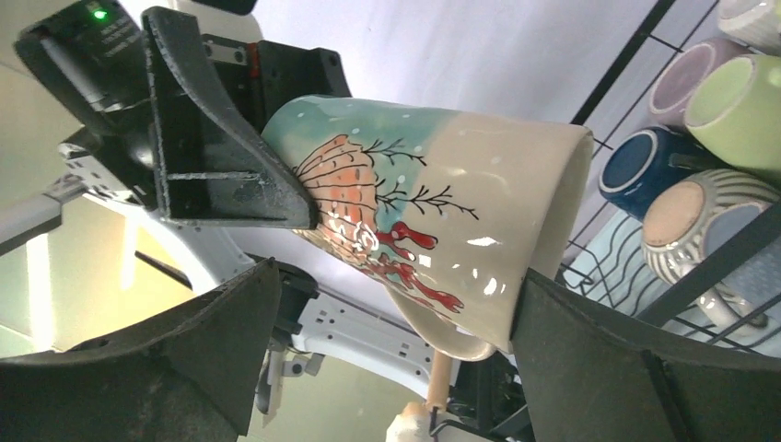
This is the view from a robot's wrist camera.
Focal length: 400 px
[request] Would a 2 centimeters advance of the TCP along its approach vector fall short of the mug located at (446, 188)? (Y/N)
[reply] N.
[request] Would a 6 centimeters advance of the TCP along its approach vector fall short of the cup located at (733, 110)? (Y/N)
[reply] Y.
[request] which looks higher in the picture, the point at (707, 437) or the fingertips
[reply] The fingertips.
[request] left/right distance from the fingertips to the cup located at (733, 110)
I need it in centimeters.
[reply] right: 24
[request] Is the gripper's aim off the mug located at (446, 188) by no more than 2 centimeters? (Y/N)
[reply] N.
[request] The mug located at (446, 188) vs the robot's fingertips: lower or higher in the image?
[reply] Higher.
